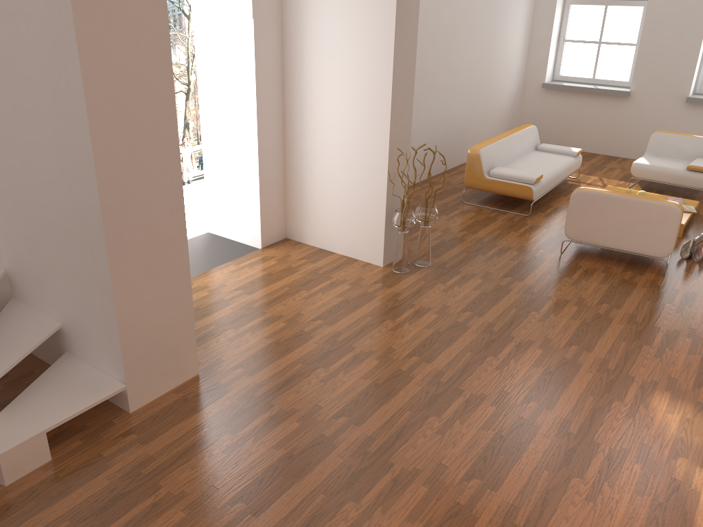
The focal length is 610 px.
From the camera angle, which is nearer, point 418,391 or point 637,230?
point 418,391

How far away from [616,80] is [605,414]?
757 centimetres

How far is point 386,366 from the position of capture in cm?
390

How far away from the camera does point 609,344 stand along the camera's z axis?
4231mm

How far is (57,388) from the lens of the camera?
10.8 ft

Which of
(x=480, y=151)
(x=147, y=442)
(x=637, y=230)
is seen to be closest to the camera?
(x=147, y=442)

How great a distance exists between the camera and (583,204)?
5437 millimetres

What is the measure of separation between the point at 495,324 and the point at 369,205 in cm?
152

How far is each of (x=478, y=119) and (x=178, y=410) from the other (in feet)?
22.4

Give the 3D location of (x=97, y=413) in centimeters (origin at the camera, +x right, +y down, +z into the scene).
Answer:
(-141, 83, 339)

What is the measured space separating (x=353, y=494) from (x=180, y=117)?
551cm

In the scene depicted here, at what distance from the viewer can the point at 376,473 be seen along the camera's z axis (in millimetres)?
3012

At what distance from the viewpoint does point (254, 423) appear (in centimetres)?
334

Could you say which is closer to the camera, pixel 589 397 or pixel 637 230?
pixel 589 397

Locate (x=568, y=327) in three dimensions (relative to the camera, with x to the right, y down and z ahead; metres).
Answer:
(1.58, 0.47, 4.43)

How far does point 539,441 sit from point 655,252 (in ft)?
9.13

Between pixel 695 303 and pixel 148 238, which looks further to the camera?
pixel 695 303

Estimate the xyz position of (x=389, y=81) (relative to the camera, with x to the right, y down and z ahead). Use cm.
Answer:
(30, -142, 474)

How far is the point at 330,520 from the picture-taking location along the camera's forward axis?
2.73 metres

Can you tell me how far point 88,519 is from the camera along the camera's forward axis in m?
2.70

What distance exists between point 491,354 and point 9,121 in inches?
124

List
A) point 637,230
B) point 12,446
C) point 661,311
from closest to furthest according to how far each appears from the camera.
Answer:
point 12,446, point 661,311, point 637,230

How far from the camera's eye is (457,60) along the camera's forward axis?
26.0 ft
